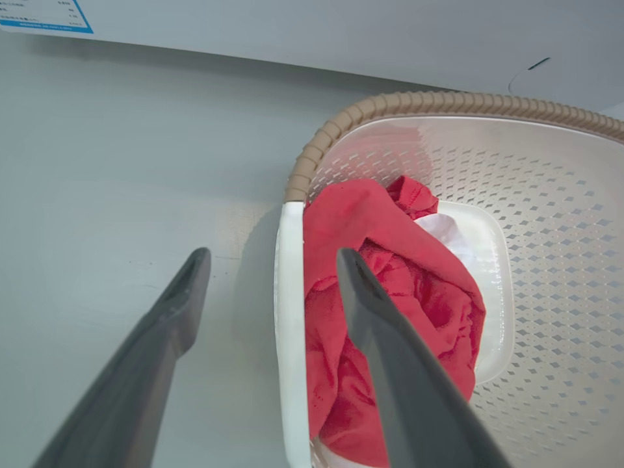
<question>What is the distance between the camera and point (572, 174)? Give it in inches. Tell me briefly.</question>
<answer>In camera coordinates, point (572, 174) has a depth of 9.7 inches.</answer>
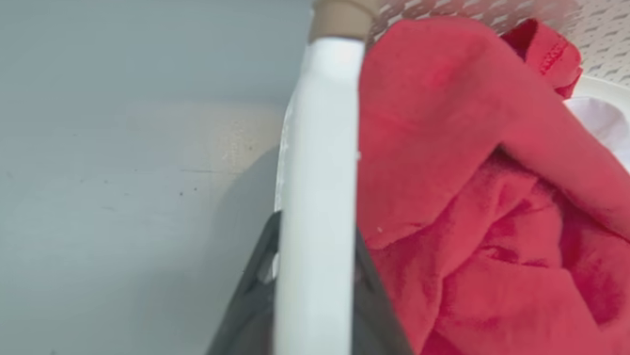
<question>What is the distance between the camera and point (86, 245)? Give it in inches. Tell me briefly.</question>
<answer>In camera coordinates, point (86, 245) has a depth of 9.9 inches.</answer>
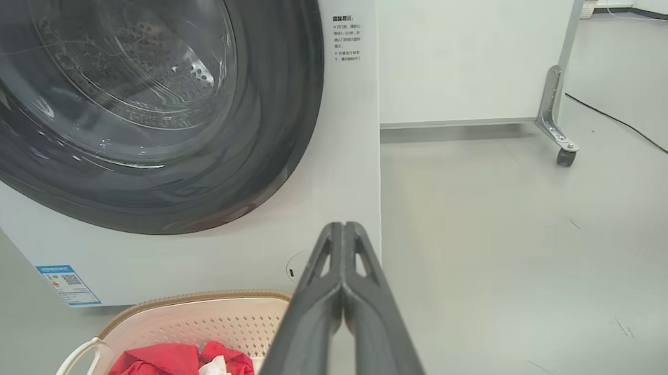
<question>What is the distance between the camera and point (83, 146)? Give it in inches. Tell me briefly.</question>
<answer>In camera coordinates, point (83, 146) has a depth of 18.9 inches.</answer>
